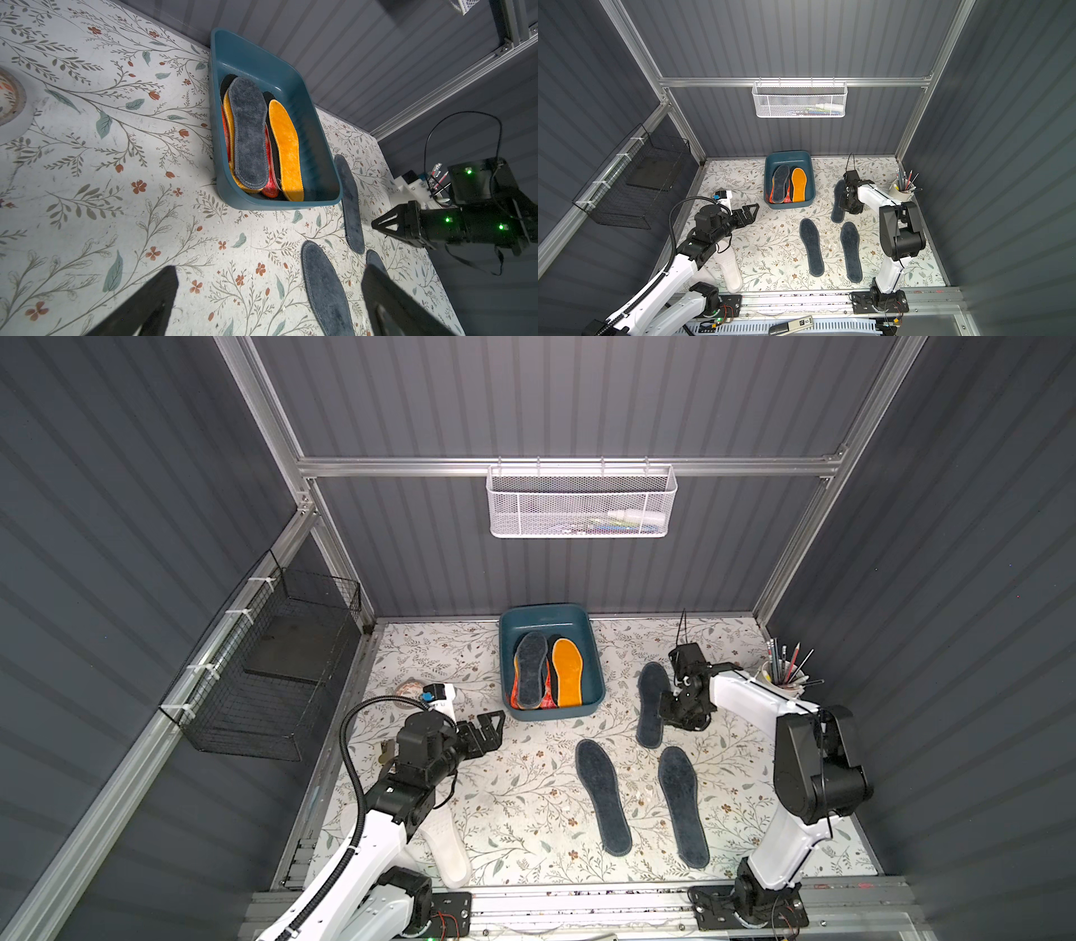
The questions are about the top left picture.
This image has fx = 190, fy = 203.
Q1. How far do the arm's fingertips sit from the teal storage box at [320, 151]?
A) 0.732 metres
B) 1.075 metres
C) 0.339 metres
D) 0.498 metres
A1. C

